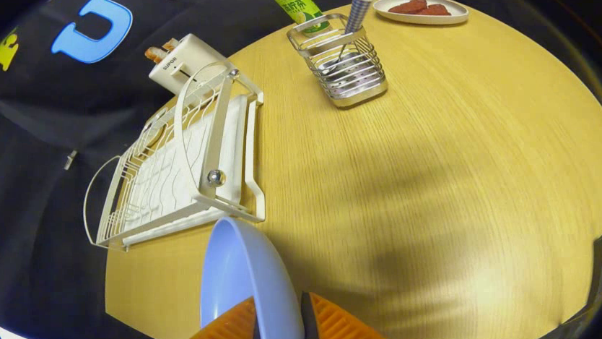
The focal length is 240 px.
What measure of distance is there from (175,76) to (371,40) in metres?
0.373

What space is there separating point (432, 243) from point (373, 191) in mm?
72

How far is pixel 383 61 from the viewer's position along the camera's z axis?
0.282 metres

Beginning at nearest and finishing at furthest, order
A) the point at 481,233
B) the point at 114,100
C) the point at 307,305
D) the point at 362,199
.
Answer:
the point at 307,305, the point at 481,233, the point at 362,199, the point at 114,100

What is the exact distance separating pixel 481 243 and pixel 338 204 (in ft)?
0.427

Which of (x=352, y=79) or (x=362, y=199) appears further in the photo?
(x=352, y=79)

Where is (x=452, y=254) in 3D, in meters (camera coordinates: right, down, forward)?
(0.111, 0.064, 0.134)

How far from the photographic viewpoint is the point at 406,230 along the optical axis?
0.534ft

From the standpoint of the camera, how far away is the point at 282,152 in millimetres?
286

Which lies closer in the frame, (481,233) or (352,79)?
(481,233)

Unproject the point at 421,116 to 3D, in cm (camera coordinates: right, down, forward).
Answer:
(11.7, -6.4, 20.7)

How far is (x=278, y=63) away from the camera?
1.399ft

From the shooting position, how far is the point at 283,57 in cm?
43.5

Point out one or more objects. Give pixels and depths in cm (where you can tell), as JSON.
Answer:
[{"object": "wire basket", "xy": [343, 66]}, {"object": "green-labelled bottle", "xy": [291, 0]}, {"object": "light blue plate", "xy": [245, 280]}, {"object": "white boxy appliance", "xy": [180, 61], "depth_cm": 37.9}, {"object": "white wire dish rack", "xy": [180, 157]}, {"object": "wooden table", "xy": [433, 179], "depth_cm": 17.1}]

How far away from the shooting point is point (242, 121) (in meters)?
0.329

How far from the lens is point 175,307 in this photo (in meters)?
0.239

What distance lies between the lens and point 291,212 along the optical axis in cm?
23.3

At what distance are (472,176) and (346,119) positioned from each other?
0.490 ft
